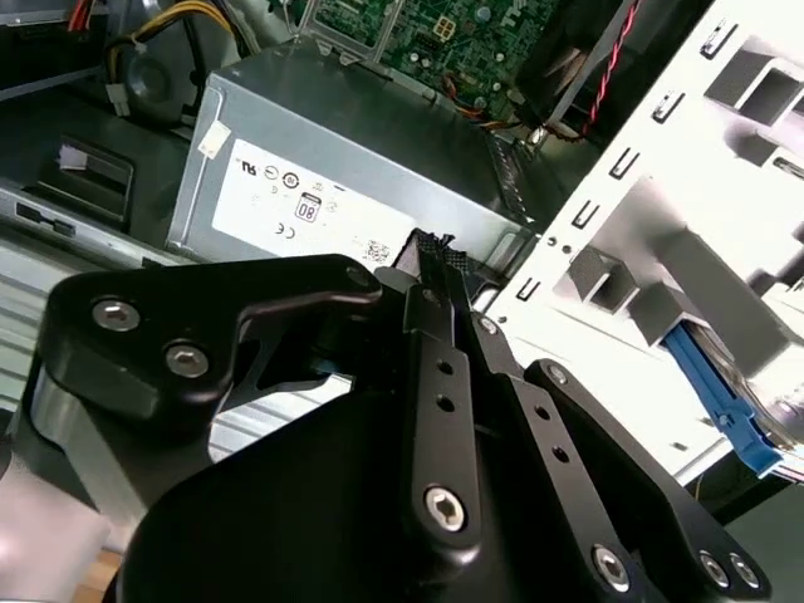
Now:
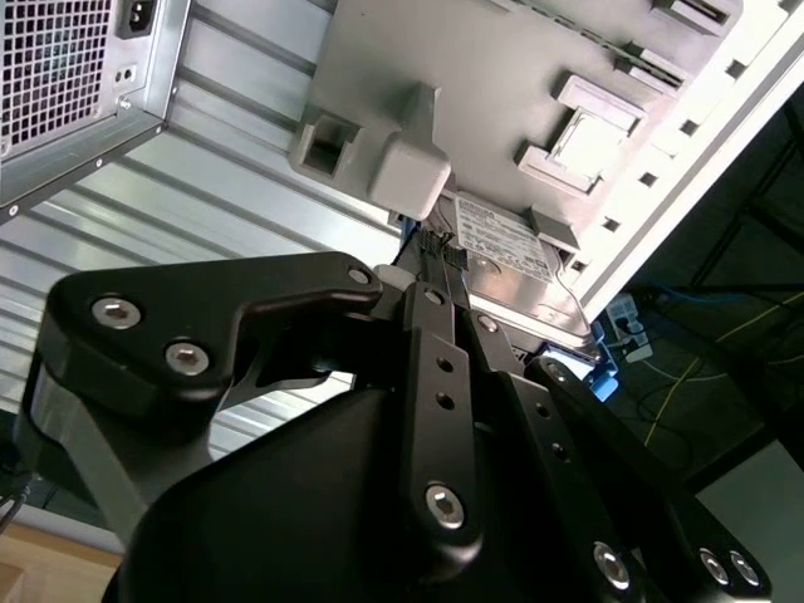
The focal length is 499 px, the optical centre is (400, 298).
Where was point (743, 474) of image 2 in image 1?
[792, 496]
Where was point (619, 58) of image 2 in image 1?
out of view
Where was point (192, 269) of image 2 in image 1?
on the gripper
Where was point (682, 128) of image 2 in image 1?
out of view
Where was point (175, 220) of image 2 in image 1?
hidden
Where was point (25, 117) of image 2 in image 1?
hidden
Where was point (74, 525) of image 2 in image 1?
hidden
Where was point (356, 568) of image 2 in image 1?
on the gripper
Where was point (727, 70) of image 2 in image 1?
out of view
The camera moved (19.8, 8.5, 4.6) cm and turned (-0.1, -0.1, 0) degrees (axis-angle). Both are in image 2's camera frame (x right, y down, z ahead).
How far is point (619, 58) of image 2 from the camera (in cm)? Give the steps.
Match in image 1: out of view, so can't triangulate
Estimated depth ~ 29.5 cm
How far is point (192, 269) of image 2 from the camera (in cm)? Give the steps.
Match in image 1: it moves with the camera, so can't triangulate
Estimated depth ~ 8.9 cm
